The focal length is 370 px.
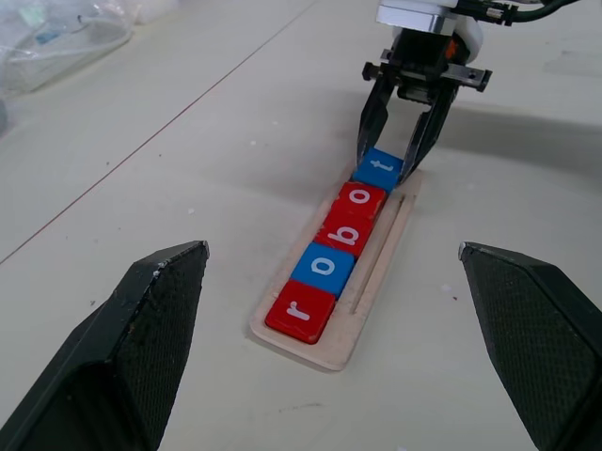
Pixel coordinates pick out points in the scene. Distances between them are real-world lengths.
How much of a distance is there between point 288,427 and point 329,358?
0.04 meters

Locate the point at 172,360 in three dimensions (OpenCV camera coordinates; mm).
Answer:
(-27, 27, 78)

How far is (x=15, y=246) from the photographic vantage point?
0.834ft

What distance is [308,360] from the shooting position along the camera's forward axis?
19.2 centimetres

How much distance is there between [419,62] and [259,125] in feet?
0.49

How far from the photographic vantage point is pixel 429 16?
22.6 cm

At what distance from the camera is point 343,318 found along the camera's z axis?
8.11 inches

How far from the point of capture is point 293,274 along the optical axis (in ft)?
0.73

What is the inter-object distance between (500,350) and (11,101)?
503mm

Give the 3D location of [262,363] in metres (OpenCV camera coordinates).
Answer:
(-0.020, 0.069, 0.192)

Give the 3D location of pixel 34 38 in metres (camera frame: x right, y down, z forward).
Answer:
(-0.291, -0.210, 0.397)

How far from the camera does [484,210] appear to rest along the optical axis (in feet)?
0.84

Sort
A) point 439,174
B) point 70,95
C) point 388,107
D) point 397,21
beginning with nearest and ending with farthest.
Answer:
point 397,21 < point 439,174 < point 388,107 < point 70,95

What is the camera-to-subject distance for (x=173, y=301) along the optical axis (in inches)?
3.07

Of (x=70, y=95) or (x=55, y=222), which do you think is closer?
(x=55, y=222)

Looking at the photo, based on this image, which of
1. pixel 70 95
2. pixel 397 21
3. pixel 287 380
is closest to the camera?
pixel 287 380

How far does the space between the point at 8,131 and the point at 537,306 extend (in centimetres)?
44.9

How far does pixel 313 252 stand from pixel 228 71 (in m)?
0.28

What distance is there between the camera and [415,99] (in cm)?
28.0

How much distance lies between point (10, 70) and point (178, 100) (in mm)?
183

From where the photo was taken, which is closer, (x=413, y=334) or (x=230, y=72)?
(x=413, y=334)

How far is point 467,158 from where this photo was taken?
0.29 metres

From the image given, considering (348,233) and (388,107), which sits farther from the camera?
(388,107)
